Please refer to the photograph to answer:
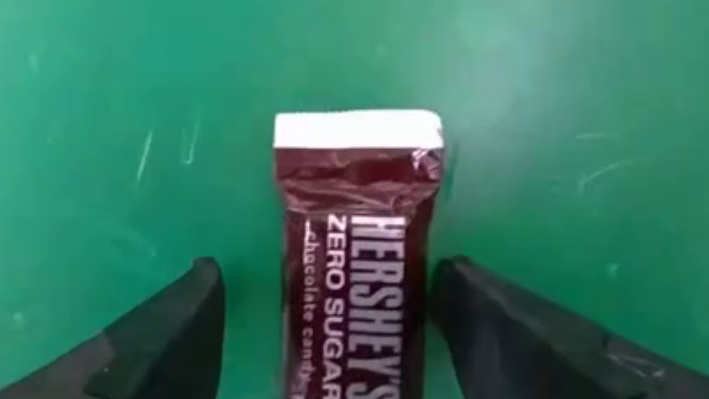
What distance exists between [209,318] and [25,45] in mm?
71

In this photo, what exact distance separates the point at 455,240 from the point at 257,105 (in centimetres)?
4.7

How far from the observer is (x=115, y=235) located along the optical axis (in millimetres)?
112

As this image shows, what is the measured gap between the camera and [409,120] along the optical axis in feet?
0.354

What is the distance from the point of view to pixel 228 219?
0.113m

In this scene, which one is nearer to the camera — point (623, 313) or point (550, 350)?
point (550, 350)

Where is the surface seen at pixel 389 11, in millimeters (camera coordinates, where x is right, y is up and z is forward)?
(7, 37, 113)

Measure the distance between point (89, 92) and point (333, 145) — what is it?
0.052 m

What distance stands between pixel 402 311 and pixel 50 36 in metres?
0.089

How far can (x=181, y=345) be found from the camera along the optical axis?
73 mm

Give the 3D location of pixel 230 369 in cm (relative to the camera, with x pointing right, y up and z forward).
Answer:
(-2.5, -3.4, 11.3)

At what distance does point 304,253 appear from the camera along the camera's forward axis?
104 mm

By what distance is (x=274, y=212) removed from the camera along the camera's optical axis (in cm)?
11.3

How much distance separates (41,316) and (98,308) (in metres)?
0.012

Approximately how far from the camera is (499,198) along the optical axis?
11.5 centimetres

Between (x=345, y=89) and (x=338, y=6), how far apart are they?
0.016 metres

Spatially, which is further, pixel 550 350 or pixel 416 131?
pixel 416 131

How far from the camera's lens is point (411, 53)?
113mm

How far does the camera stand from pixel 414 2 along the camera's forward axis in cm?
11.3

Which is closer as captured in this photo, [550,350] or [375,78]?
[550,350]

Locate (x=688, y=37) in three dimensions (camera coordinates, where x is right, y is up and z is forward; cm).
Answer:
(6.3, 3.1, 11.5)
